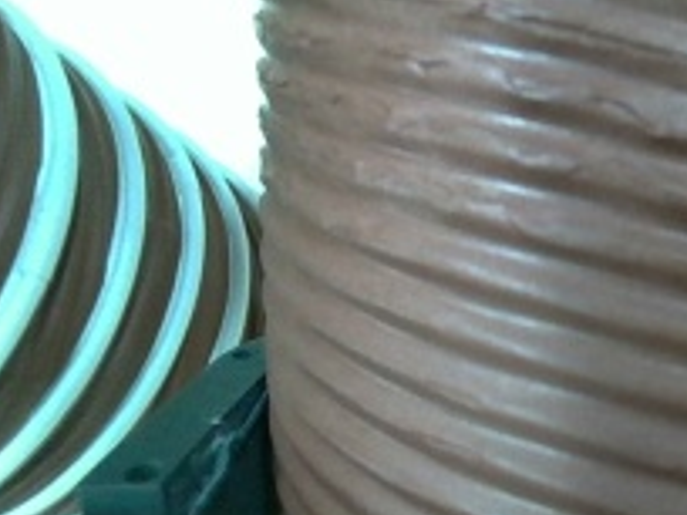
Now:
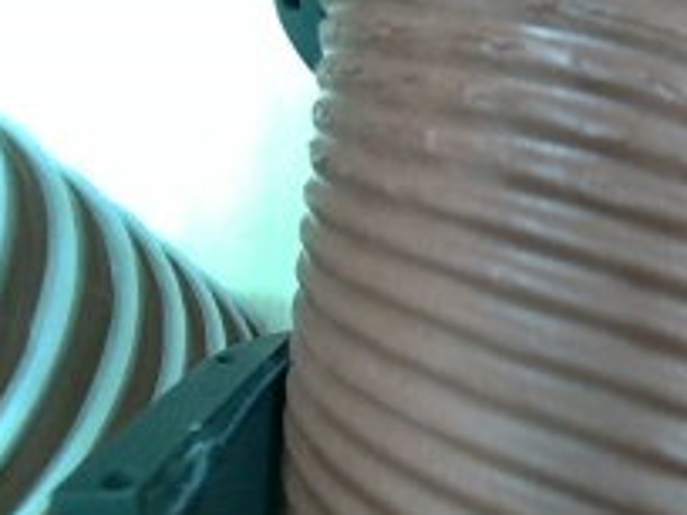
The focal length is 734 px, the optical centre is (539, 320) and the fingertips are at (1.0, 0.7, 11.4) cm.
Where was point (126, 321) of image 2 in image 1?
[194, 252]
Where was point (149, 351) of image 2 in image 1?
[215, 280]
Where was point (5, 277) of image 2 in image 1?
[80, 213]
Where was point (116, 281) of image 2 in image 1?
[183, 213]
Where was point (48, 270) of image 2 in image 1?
[120, 206]
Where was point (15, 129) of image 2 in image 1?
[81, 59]
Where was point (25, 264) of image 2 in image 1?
[97, 198]
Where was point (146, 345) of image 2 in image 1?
[211, 274]
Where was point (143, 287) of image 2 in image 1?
[207, 219]
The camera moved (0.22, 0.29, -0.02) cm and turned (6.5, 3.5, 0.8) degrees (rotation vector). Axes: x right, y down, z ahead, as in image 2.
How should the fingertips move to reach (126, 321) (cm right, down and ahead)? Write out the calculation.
Match in image 1: (194, 252)
Lens distortion: small
Corrected for the turn = (194, 252) rotated by (-6.5, -3.5, -0.8) degrees = (139, 340)
Parallax in y = 340 - 321 = 19 px
Pixels from centre = 340 - 320 = 20 px
Depth = (focal length · move down - pixels from centre · move ahead) / parallax = (734 · 0.29 - 20 · (-0.02)) / 19 = (212.86 - (-0.4)) / 19 = 213.26 / 19 = 11.2 cm
Right of the camera = (x - centre x) · depth / focal length = (126 - 539) · 11.2 / 734 = -6.3 cm
Down from the camera = (y - centre y) · depth / focal length = (321 - 320) · 11.2 / 734 = 0.0 cm
Offset = (right, down, depth) - fingertips = (-6.3, 0.0, 11.2) - (1.0, 0.7, 11.4) = (-7.3, -0.7, -0.2) cm
Between the fingers? no
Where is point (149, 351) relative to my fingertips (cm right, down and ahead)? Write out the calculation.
Match in image 1: (215, 280)
Lens distortion: small
Corrected for the turn = (215, 280) rotated by (-6.5, -3.5, -0.8) degrees = (160, 368)
Parallax in y = 368 - 351 = 17 px
Pixels from centre = 368 - 320 = 48 px
Depth = (focal length · move down - pixels from centre · move ahead) / parallax = (734 · 0.29 - 48 · (-0.02)) / 17 = (212.86 - (-0.96)) / 17 = 213.82 / 17 = 12.6 cm
Right of the camera = (x - centre x) · depth / focal length = (149 - 539) · 12.6 / 734 = -6.7 cm
Down from the camera = (y - centre y) · depth / focal length = (351 - 320) · 12.6 / 734 = 0.5 cm
Offset = (right, down, depth) - fingertips = (-6.7, 0.5, 12.6) - (1.0, 0.7, 11.4) = (-7.7, -0.2, 1.2) cm
Between the fingers? no
